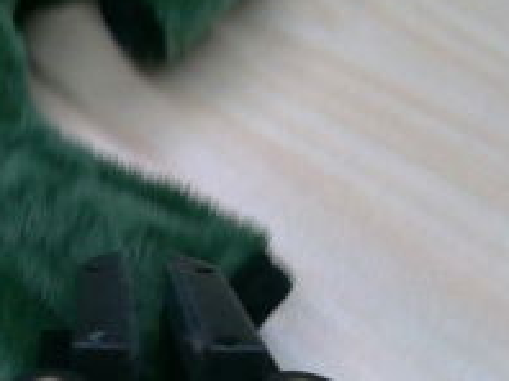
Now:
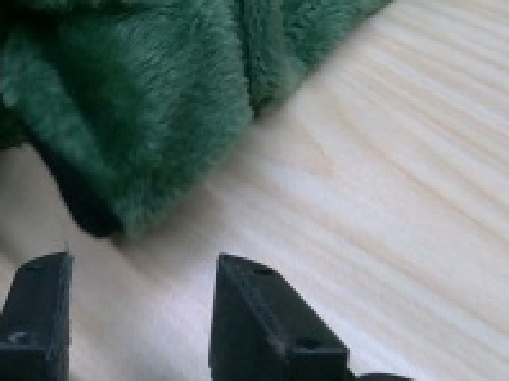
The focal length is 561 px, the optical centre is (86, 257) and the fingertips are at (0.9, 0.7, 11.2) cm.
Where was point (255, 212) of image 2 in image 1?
[268, 51]
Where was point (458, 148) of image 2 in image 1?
[444, 1]
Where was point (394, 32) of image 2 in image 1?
out of view
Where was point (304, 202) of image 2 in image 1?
[310, 43]
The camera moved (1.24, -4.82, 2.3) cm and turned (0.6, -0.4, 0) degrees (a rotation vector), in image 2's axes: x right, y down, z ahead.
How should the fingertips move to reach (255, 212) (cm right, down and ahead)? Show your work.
In image 1: (268, 51)
Lens distortion: small
Without the rotation = (268, 51) rotated by (-0.6, 0.4, 0) degrees = (272, 57)
Disparity in y = 57 - 212 = -155 px
Pixels from centre = 57 - 257 = -200 px
Depth = (focal length * move down - pixels from centre * move ahead) / disparity = (561 * (-4.82) - (-200) * 2.3) / (-155) = (-2704.02 - (-460)) / (-155) = -2244.02 / (-155) = 14.5 cm
Right of the camera = (x - centre x) * depth / focal length = (255 - 86) * 14.5 / 561 = 4.4 cm
Down from the camera = (y - centre y) * depth / focal length = (212 - 257) * 14.5 / 561 = -1.2 cm
From the fingertips = (right, down, depth) - fingertips = (4.4, -1.2, 14.5) - (0.9, 0.7, 11.2) = (3.5, -1.9, 3.3) cm
Between the fingers? no
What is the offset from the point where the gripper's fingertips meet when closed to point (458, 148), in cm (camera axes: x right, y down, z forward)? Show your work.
In image 1: (444, 1)
Lens distortion: small
Without the rotation = (444, 1) rotated by (-0.6, 0.4, 0) degrees = (448, 7)
Disparity in y = 7 - 148 = -141 px
Pixels from centre = 7 - 257 = -250 px
Depth = (focal length * move down - pixels from centre * move ahead) / disparity = (561 * (-4.82) - (-250) * 2.3) / (-141) = (-2704.02 - (-575)) / (-141) = -2129.02 / (-141) = 15.1 cm
Right of the camera ≈ 10.2 cm
Down from the camera ≈ -2.9 cm
From the fingertips = (right, down, depth) - fingertips = (10.2, -2.9, 15.1) - (0.9, 0.7, 11.2) = (9.3, -3.6, 3.9) cm
Between the fingers? no
